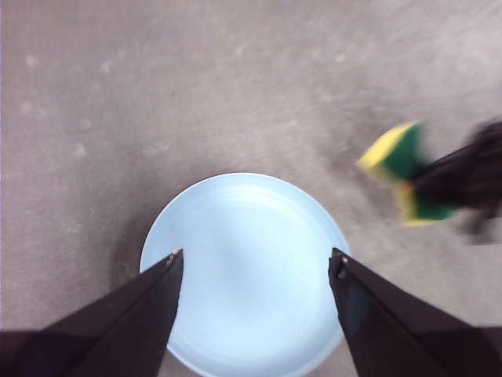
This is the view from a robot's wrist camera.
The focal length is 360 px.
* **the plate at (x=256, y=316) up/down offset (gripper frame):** 0.155 m down
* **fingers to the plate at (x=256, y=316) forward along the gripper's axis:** 0.155 m
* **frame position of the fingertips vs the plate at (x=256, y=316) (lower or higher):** higher
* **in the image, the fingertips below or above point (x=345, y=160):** below
